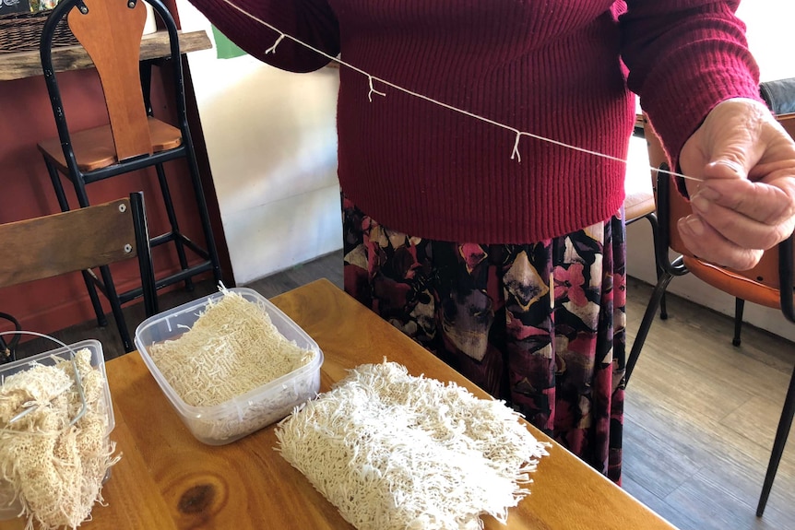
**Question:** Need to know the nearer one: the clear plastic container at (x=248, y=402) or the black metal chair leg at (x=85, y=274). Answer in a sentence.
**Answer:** In the depth comparison of the clear plastic container at (x=248, y=402) and the black metal chair leg at (x=85, y=274), the closer one is the clear plastic container.

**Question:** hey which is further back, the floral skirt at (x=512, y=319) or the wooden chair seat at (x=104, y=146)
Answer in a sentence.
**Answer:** Comparing the floral skirt at (x=512, y=319) with the wooden chair seat at (x=104, y=146), the object at greater depth is the wooden chair seat.

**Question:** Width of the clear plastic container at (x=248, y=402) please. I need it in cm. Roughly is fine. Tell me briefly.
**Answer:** The clear plastic container at (x=248, y=402) measures 18 centimetres across.

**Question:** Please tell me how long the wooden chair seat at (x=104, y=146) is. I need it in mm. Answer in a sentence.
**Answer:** Measured along its longest side, the wooden chair seat at (x=104, y=146) is about 346 millimetres.

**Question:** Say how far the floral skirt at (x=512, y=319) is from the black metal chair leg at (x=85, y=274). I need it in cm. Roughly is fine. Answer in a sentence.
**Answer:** The Euclidean distance from the floral skirt at (x=512, y=319) to the black metal chair leg at (x=85, y=274) measures 151 centimetres.

